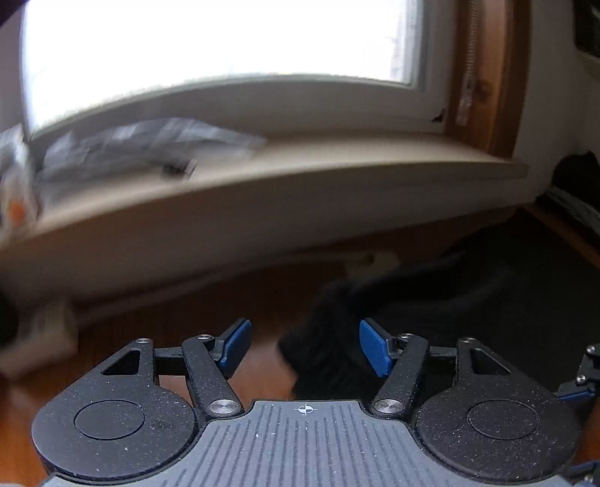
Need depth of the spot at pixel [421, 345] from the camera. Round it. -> About 9 centimeters from the camera.
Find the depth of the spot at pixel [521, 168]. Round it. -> The camera is 37 centimeters from the spot at pixel [521, 168].
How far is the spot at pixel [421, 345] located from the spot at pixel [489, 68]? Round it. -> Straight line: 45 centimeters.
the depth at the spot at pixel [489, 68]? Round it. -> Depth: 30 centimeters.
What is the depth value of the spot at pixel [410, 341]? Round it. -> Looks like 9 centimeters.
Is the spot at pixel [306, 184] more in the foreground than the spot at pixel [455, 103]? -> Yes.
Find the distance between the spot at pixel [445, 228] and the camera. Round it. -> Maybe 39 centimeters.
